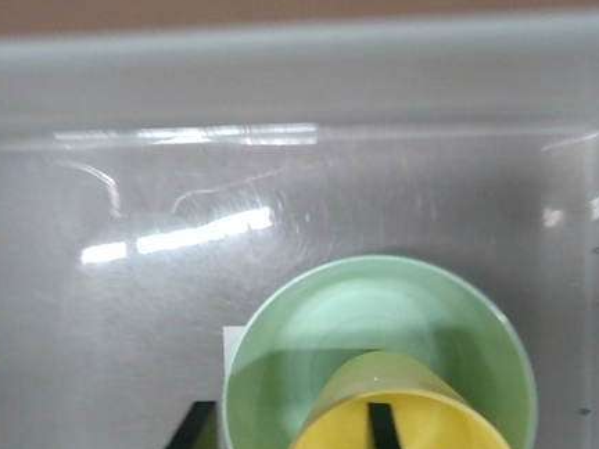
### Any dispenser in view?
no

### Give a pixel on a bowl, and its distance along the optical axis in inches.
<359, 322>, 9.6 inches

